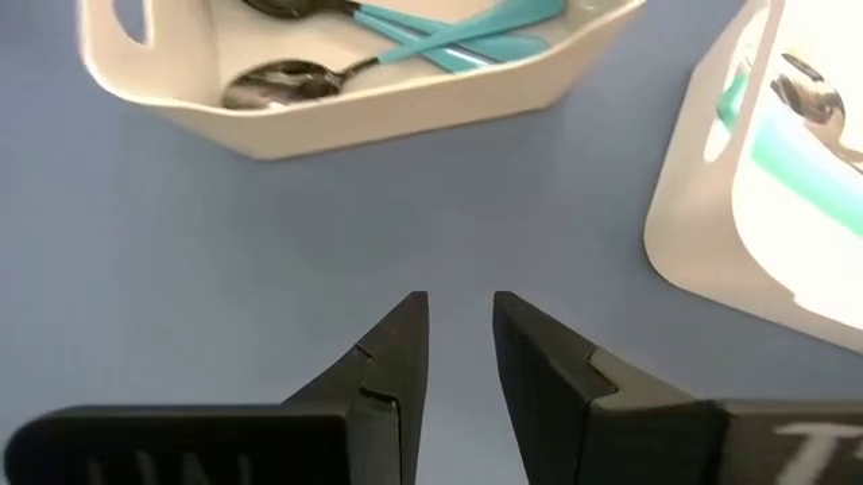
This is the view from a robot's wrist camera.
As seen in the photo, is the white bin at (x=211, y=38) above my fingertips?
Yes.
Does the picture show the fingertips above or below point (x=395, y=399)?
The fingertips appear above point (x=395, y=399) in the picture.
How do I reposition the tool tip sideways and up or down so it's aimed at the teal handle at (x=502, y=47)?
You point straight at the teal handle at (x=502, y=47) after moving 2.4 cm to the right and 6.9 cm up.
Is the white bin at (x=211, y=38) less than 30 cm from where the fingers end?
Yes.
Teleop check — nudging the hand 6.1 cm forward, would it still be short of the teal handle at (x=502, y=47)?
Yes.
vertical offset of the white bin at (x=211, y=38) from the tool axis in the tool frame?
The gripper's vertical error to the white bin at (x=211, y=38), expressed in its own frame, is 7.5 cm up.
